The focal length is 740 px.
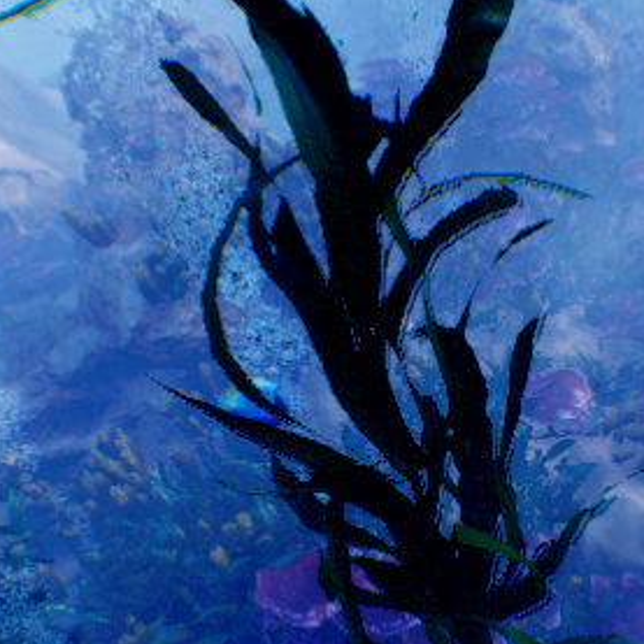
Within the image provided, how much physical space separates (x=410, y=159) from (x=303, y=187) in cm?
849

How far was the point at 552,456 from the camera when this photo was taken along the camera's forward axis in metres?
7.82

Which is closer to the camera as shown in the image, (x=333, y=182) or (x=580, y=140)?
(x=333, y=182)

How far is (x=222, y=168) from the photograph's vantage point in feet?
32.2

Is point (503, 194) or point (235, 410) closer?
point (503, 194)

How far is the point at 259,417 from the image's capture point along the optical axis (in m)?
5.70

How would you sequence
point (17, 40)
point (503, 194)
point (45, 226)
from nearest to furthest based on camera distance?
point (503, 194) < point (45, 226) < point (17, 40)

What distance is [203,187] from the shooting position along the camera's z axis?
10089mm

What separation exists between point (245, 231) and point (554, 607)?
5866mm

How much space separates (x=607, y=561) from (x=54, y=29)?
36.4 metres

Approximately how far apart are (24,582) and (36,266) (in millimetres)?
7366

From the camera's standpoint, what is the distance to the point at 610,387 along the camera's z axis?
944 cm

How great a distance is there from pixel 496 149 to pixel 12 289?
8.41 m

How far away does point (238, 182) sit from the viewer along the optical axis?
961 centimetres

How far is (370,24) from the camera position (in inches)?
932

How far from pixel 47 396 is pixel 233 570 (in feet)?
12.3

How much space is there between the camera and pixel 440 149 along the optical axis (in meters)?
11.2

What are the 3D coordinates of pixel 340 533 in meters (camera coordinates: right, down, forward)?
(0.05, 0.48, 1.64)

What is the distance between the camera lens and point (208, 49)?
10767 mm

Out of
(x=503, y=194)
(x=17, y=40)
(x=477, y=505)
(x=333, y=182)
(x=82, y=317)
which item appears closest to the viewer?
(x=333, y=182)

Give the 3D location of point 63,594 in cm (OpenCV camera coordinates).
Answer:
(-263, 291, 814)

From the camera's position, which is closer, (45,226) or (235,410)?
(235,410)

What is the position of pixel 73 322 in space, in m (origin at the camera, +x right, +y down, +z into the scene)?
(-3.06, 0.10, 10.47)
